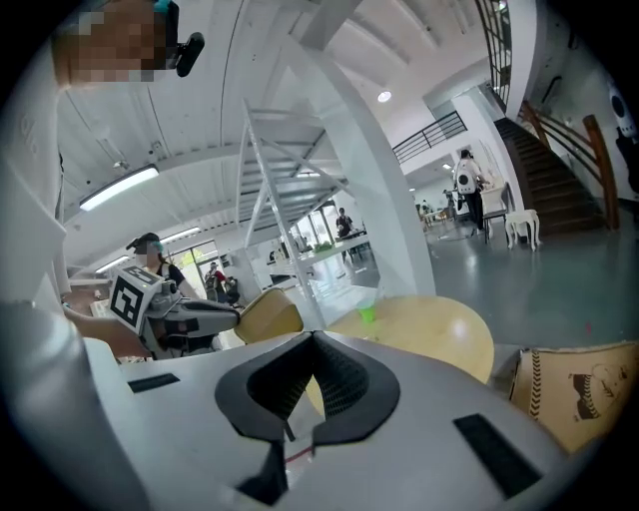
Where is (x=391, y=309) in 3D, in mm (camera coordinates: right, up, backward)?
(325, -263, -609)

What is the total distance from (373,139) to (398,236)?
0.537m

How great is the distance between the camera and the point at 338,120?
0.705 meters

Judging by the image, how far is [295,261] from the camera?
0.659 m

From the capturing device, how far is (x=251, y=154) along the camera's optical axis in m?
0.892

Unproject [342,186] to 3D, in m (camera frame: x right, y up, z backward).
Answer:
(0.146, 0.396, -0.870)

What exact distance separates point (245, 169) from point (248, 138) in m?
0.336

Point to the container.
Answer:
(268, 316)

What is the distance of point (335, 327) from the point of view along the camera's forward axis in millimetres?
647

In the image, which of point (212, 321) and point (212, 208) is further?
point (212, 208)

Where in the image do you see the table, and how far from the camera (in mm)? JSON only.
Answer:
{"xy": [440, 333], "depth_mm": 358}

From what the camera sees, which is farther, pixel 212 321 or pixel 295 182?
pixel 295 182

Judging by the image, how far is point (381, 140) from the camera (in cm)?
71.0

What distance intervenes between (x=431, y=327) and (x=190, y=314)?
2.049 ft

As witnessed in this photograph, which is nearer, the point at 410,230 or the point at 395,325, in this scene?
the point at 395,325

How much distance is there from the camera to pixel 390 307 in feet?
2.059

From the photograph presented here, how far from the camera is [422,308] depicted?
517mm

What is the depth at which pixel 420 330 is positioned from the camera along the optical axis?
416 mm

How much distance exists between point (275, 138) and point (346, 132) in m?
0.507
